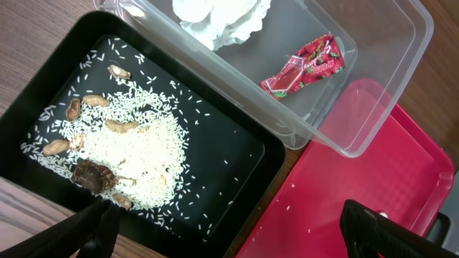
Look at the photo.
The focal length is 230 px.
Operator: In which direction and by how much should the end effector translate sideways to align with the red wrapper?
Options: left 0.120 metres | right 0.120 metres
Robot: right 0.120 metres
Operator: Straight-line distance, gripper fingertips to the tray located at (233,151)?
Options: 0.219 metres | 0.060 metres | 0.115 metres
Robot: 0.219 metres
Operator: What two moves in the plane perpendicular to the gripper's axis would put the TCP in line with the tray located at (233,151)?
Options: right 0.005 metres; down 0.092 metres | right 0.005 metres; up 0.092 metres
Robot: right 0.005 metres; down 0.092 metres
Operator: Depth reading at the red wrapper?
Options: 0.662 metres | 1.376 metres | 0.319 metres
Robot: 0.319 metres
